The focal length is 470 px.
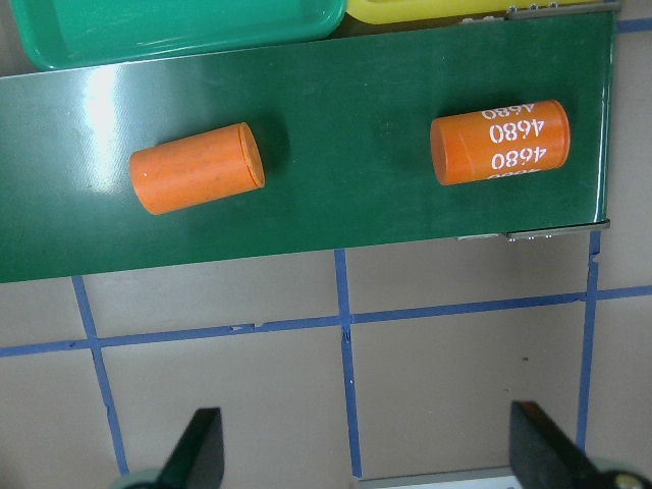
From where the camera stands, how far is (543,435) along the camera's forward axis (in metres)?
0.123

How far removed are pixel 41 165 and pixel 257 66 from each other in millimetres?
175

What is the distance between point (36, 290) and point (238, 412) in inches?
8.97

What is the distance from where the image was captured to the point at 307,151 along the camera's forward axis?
1.134 ft

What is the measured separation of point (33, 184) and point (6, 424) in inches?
11.51

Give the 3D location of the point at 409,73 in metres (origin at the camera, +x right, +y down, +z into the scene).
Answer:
(0.057, -0.120, 0.332)

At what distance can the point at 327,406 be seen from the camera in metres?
0.487

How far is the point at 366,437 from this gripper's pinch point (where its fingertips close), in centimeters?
37.0

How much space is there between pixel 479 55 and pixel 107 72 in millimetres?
260

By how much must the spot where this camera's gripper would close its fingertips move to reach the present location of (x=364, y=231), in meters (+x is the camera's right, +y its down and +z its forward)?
(0.016, -0.067, 0.200)

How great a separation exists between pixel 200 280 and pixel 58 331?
150 millimetres

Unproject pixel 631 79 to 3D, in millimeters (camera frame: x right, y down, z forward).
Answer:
(257, -140, 399)

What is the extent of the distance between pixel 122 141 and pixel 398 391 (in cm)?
34.5

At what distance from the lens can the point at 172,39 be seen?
380mm

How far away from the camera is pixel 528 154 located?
1.036ft

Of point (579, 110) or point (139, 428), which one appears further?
point (139, 428)

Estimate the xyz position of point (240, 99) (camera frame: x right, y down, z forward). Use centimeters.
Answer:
(-6.2, -10.3, 33.6)

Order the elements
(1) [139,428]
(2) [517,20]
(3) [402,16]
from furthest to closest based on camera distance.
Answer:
(1) [139,428]
(3) [402,16]
(2) [517,20]

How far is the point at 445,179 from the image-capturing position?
1.056 feet

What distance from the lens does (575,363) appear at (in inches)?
18.80

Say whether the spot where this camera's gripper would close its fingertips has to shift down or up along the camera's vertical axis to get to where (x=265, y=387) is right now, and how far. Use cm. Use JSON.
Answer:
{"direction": "down", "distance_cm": 8.7}

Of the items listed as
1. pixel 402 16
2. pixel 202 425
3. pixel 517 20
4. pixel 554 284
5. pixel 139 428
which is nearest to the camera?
pixel 202 425

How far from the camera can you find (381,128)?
0.342m

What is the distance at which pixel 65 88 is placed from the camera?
332 mm

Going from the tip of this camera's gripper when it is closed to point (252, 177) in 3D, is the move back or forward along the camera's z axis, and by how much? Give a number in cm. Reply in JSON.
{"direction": "forward", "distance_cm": 15.7}

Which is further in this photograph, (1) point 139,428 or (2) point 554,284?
(1) point 139,428

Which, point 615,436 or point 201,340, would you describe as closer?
point 201,340
